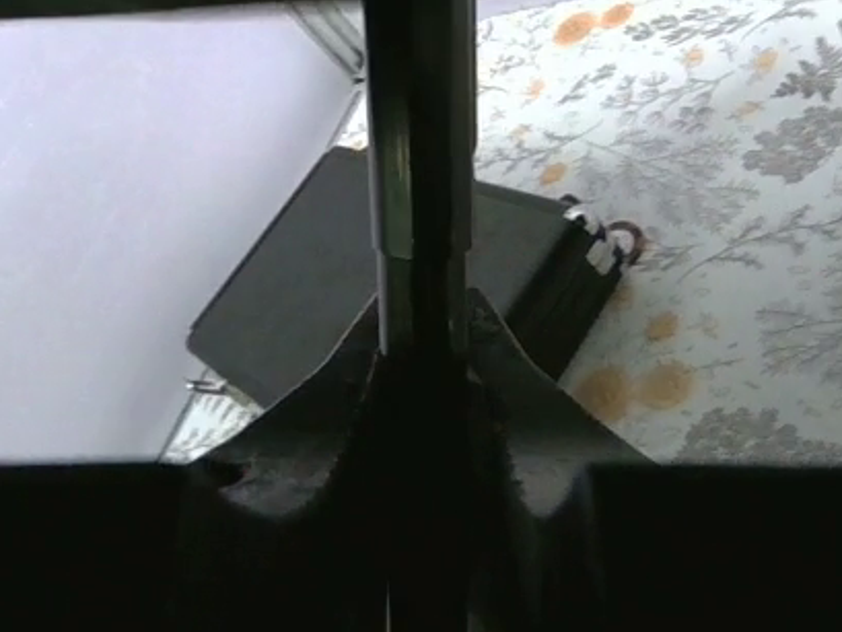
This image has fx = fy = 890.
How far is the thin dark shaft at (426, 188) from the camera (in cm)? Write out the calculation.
Physical size ≈ 1.1 cm
Edges: (370, 189), (469, 188)
Size in the image = √((469 − 370)² + (189 − 188)²) = 99 px
Depth = focal length × physical size / size in the image = 890 × 1.1 / 99 = 9.9 cm
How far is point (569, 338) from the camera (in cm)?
53.3
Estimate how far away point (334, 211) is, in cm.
67.8
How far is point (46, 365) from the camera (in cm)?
74.5
